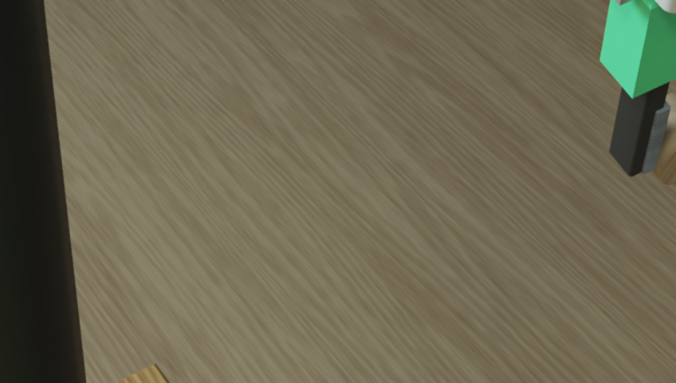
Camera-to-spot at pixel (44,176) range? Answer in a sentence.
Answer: I'd say 0.31 m.
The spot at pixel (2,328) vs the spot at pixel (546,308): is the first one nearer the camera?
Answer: Yes
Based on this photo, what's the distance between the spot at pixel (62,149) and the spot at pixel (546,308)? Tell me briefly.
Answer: About 0.77 m.
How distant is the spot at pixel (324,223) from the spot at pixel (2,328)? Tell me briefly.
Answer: Around 1.67 m.
